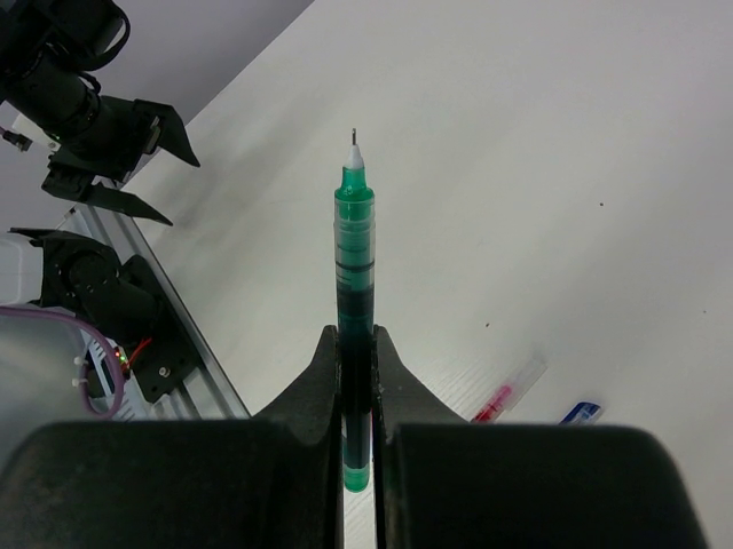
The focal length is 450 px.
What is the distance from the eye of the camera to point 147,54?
63.1cm

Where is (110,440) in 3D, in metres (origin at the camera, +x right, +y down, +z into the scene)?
(-0.020, 0.013, 0.034)

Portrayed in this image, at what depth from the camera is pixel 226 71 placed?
0.71m

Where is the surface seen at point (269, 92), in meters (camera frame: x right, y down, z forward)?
(-0.131, -0.253, 0.614)

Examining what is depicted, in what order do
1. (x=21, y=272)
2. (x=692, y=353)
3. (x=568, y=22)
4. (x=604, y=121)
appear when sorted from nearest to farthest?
(x=692, y=353), (x=21, y=272), (x=604, y=121), (x=568, y=22)

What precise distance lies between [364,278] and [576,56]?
44.7cm

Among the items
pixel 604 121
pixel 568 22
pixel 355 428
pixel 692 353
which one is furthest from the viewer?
pixel 568 22

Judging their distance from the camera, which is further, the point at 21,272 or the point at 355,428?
the point at 21,272

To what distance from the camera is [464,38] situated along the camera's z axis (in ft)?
1.68

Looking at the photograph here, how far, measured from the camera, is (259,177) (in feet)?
1.79

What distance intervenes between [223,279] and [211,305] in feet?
0.10

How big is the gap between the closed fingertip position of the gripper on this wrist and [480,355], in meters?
0.23

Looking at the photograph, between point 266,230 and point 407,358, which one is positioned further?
point 266,230

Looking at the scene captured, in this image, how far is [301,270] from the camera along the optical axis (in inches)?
18.07

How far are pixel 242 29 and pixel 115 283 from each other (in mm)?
468

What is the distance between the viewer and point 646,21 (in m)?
0.42

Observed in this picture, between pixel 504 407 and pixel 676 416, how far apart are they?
0.352 feet

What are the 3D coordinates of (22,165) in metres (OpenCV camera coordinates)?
(-0.482, -0.156, 0.624)

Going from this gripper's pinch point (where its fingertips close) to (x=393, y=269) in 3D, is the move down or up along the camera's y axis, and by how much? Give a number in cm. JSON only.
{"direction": "up", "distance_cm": 2.7}

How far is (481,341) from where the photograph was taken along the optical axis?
0.36 m

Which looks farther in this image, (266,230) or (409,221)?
(266,230)

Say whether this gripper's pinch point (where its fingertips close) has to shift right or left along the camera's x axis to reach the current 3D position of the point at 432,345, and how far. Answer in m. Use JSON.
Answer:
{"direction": "right", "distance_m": 0.058}

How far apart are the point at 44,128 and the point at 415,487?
0.48 m

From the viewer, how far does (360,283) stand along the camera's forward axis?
110mm

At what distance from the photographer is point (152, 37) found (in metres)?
0.62

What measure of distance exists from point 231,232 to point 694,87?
47.3 centimetres

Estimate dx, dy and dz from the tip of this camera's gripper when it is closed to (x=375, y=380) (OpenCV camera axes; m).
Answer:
(0.004, 0.003, -0.049)
